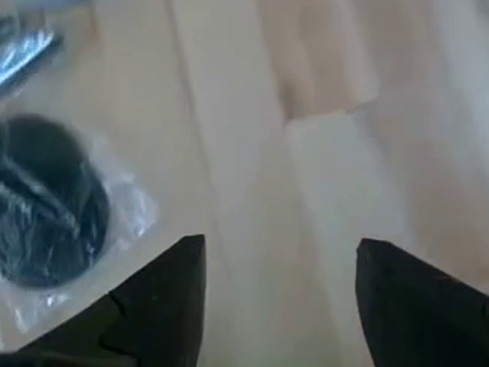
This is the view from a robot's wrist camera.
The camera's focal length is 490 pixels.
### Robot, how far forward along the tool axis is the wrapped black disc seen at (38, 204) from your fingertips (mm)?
About 135 millimeters.

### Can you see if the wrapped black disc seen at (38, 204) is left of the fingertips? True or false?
True.

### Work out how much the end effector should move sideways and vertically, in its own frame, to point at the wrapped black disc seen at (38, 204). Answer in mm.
112 millimeters to the left, 50 millimeters down.

